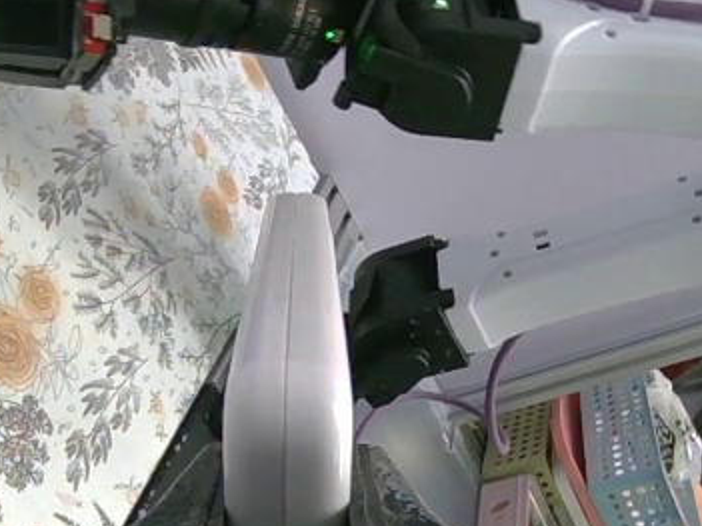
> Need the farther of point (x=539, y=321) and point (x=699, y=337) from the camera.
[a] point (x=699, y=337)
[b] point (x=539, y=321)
a
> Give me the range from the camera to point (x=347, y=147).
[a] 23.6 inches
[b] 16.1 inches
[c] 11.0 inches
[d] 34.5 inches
d
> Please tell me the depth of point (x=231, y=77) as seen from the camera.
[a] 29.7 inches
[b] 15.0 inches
a
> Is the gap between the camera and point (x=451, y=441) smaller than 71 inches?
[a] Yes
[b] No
a
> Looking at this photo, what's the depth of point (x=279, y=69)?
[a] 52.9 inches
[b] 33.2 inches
b
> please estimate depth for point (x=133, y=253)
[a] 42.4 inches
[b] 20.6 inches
b
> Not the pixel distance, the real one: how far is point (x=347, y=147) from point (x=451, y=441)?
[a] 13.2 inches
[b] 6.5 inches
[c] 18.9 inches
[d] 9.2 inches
a
